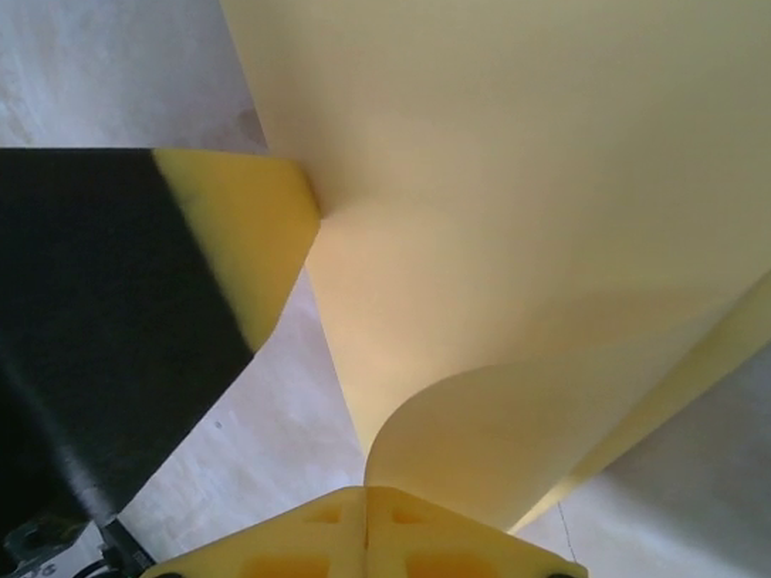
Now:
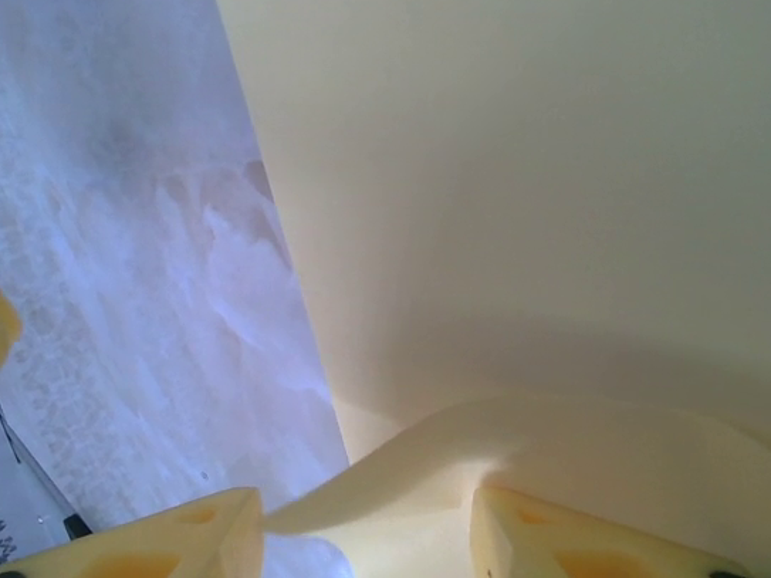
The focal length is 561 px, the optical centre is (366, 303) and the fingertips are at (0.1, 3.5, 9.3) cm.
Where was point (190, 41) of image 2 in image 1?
[192, 16]
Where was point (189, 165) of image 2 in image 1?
[192, 126]
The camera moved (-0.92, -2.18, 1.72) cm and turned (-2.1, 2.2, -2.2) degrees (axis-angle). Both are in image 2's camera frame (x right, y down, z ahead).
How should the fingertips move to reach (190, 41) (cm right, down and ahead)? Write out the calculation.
Same point in image 1: (192, 16)
Lens distortion: small
With the camera's turn undone = (192, 16) rotated by (2.1, -2.2, 2.2) degrees = (176, -21)
Parallax in y = -21 - 41 = -62 px
Pixels from centre = -21 - 303 = -324 px
Depth = (focal length * move down - pixels from centre * move ahead) / parallax = (561 * (-2.18) - (-324) * 1.72) / (-62) = (-1222.98 - (-557.28)) / (-62) = -665.7 / (-62) = 10.7 cm
Right of the camera = (x - centre x) * depth / focal length = (190 - 366) * 10.7 / 561 = -3.4 cm
Down from the camera = (y - centre y) * depth / focal length = (41 - 303) * 10.7 / 561 = -5.0 cm
Offset = (right, down, depth) - fingertips = (-3.4, -5.0, 10.7) - (0.1, 3.5, 9.3) = (-3.5, -8.5, 1.4) cm
Between the fingers? no
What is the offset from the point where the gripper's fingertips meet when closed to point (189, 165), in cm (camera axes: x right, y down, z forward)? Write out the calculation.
Same point in image 1: (192, 126)
Lens distortion: small
With the camera's turn undone = (192, 126) rotated by (2.1, -2.2, 2.2) degrees = (173, 94)
Parallax in y = 94 - 165 = -71 px
Pixels from centre = 94 - 303 = -209 px
Depth = (focal length * move down - pixels from centre * move ahead) / parallax = (561 * (-2.18) - (-209) * 1.72) / (-71) = (-1222.98 - (-359.48)) / (-71) = -863.5 / (-71) = 12.2 cm
Right of the camera = (x - centre x) * depth / focal length = (189 - 366) * 12.2 / 561 = -3.8 cm
Down from the camera = (y - centre y) * depth / focal length = (165 - 303) * 12.2 / 561 = -3.0 cm
Offset = (right, down, depth) - fingertips = (-3.8, -3.0, 12.2) - (0.1, 3.5, 9.3) = (-3.9, -6.5, 2.9) cm
Between the fingers? no
